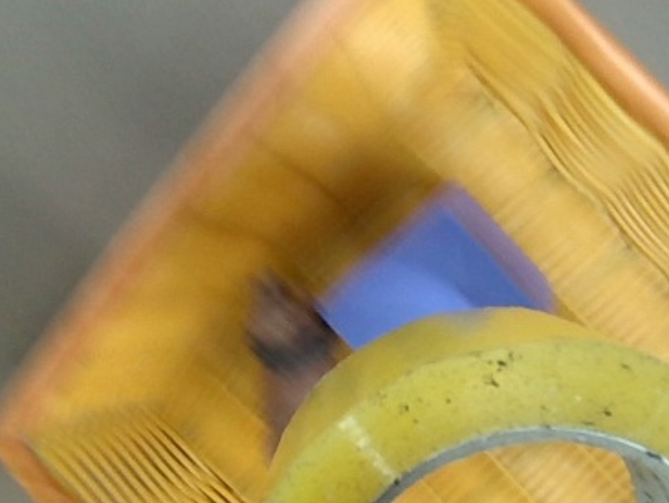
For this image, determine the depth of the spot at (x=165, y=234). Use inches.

10.6 inches

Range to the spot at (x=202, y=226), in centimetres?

28.1 centimetres

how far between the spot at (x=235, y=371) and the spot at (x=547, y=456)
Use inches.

5.8 inches

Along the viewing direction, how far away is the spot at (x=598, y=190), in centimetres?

28.2 centimetres

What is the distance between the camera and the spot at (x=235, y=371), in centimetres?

33.5 centimetres

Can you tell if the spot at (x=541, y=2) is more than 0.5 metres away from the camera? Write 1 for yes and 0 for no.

0

